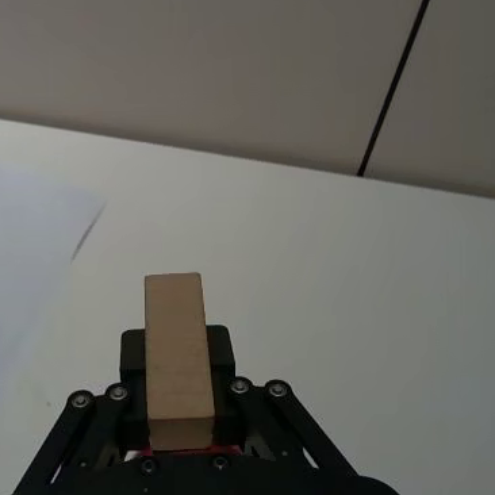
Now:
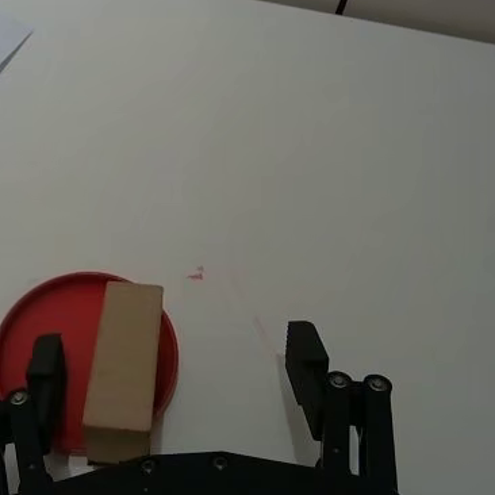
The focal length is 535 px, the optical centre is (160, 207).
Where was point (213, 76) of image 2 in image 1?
[254, 240]
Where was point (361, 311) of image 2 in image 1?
[388, 460]
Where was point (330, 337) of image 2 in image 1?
hidden
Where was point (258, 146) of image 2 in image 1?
[295, 305]
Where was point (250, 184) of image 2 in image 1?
[290, 341]
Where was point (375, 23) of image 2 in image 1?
[391, 183]
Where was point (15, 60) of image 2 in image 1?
[93, 230]
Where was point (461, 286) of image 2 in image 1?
[475, 435]
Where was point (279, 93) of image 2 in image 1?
[311, 254]
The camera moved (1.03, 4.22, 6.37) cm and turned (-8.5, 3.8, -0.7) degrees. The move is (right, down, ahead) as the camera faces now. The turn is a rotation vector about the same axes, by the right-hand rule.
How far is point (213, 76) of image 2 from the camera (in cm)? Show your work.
Same point in image 1: (254, 240)
Lens distortion: small
Without the rotation = (254, 240) rotated by (8.5, -3.8, 0.7) degrees = (218, 161)
Shift in y = 161 - 76 = 85 px
Pixels from centre = 161 - 207 = -46 px
Depth = (focal length · move down - pixels from centre · move ahead) / shift = (535 · 4.22 - (-46) · 6.37) / 85 = (2257.7 - (-293.02)) / 85 = 2550.72 / 85 = 30.0 cm
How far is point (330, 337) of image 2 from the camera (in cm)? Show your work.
Same point in image 1: hidden, so can't triangulate
Depth by eye ≈ 20.7 cm
